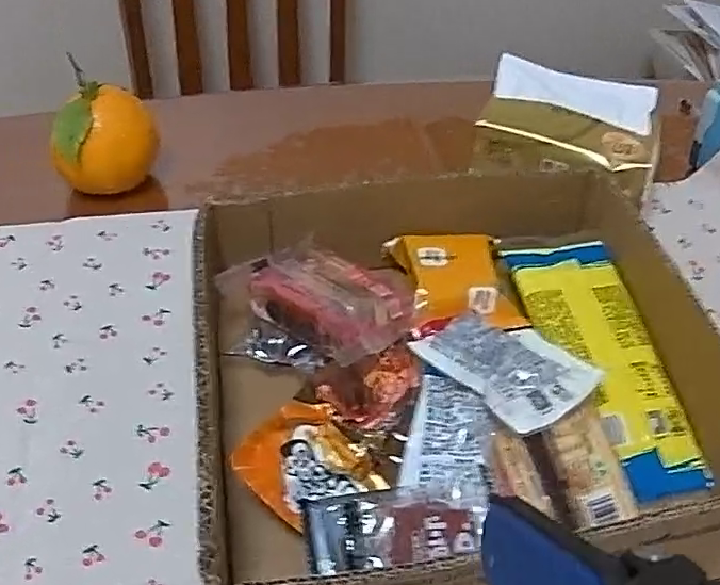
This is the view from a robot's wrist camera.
Seen from the camera, the point at (434, 450) lies at a depth of 0.37 metres.
The estimated depth of the point at (546, 501) from the camera is 0.34 metres.
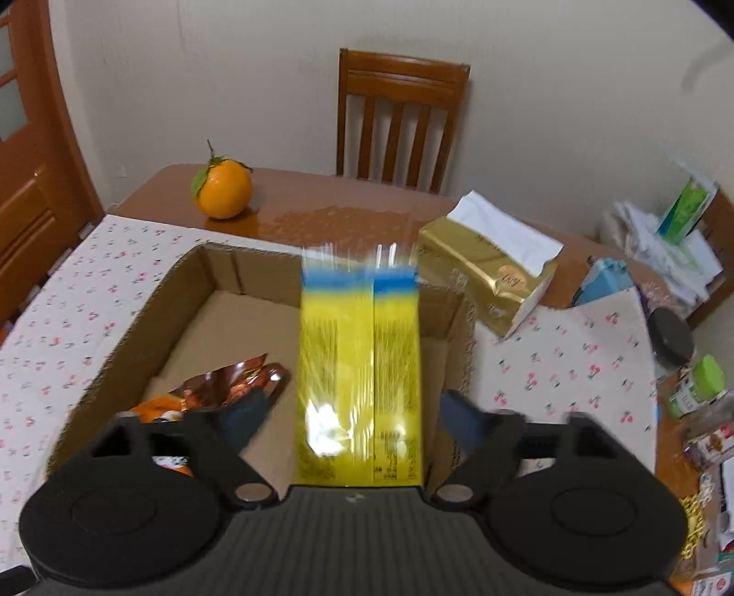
Seen from the camera, the point at (135, 127) lies at a depth of 1.18 metres.
The estimated depth of the point at (175, 98) from the camera is 1.04 metres.
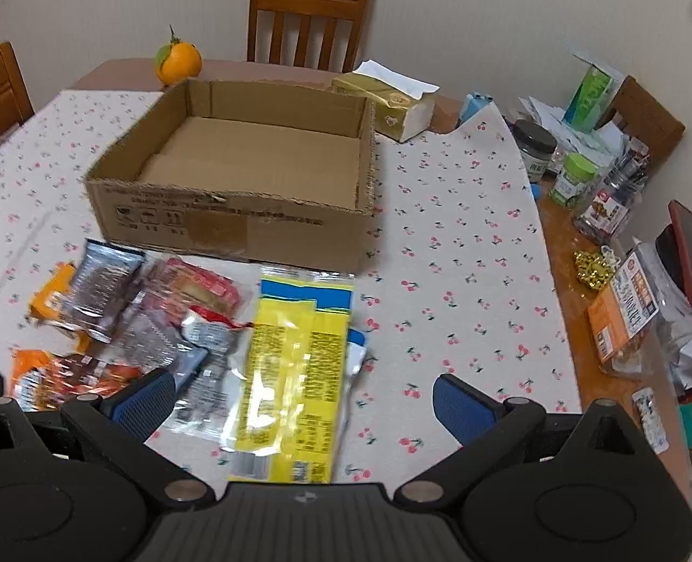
Seen from the camera, the point at (334, 379) lies at a depth of 0.26 metres.
The estimated depth of the point at (409, 32) from the camera is 1.15 metres.
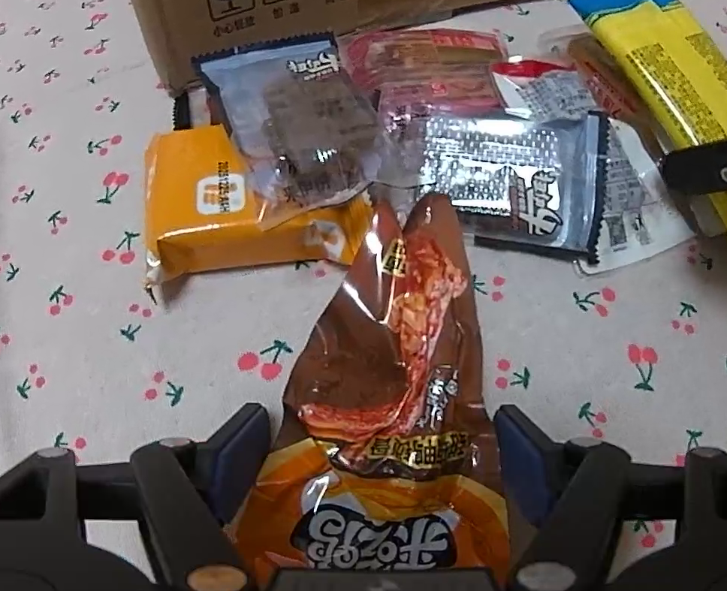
Seen from the camera, the point at (342, 13) lies at a depth of 0.24 metres.
The estimated depth of the point at (324, 491) from the camera is 0.13 metres.
